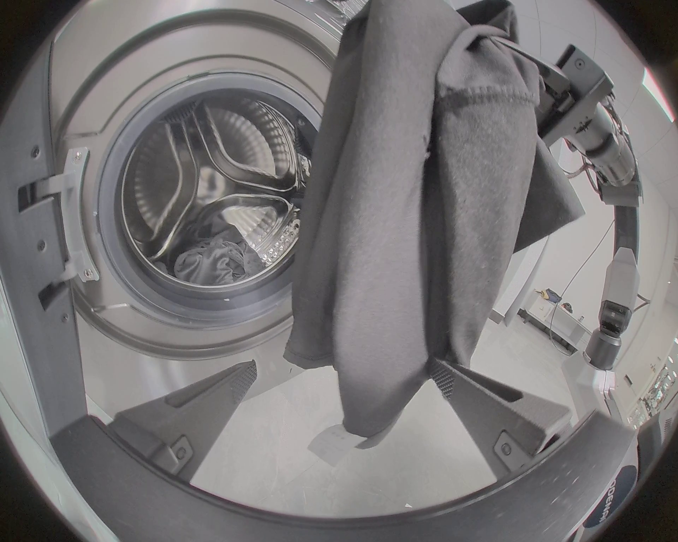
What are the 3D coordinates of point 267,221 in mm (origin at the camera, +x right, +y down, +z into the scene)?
(-222, -152, 540)

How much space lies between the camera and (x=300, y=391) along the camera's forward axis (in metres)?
0.473

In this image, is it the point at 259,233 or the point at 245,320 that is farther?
the point at 259,233

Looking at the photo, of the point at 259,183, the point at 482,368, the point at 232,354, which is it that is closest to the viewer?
the point at 232,354

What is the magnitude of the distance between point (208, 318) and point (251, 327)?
0.079 m

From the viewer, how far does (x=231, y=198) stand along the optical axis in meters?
0.414

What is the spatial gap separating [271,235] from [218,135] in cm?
32.5

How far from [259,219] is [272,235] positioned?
0.069 metres

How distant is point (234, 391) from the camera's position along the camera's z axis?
7.2 cm

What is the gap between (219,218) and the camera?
42.9 centimetres

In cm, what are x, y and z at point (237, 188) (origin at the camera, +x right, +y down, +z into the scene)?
(-26.0, -20.8, 41.3)

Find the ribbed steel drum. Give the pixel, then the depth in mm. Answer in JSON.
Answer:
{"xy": [233, 142], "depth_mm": 353}

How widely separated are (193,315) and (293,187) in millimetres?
462

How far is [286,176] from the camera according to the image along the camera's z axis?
0.515 m

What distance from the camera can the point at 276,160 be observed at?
476mm

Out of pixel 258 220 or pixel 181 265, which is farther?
pixel 258 220

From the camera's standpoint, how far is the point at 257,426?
0.340 meters

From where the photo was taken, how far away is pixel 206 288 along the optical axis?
0.274 meters
